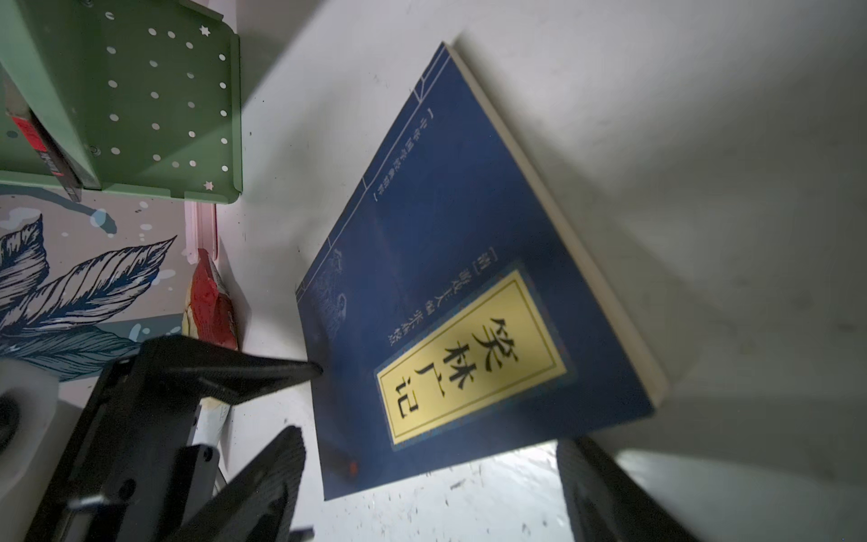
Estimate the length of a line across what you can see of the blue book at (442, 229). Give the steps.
True size: about 13.5 cm
Edge pixels: (408, 97), (499, 452)
Apparent size = sqrt((499 - 408)^2 + (452 - 97)^2) = 366 px
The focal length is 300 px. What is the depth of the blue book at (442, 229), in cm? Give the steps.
Distance from the camera = focal length * true size / apparent size = 300 * 13.5 / 366 = 11.1 cm
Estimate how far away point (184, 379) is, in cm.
16.5
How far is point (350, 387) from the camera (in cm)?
16.9
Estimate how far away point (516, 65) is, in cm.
10.4
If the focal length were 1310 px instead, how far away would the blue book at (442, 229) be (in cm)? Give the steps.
Distance from the camera = focal length * true size / apparent size = 1310 * 13.5 / 366 = 48.3 cm
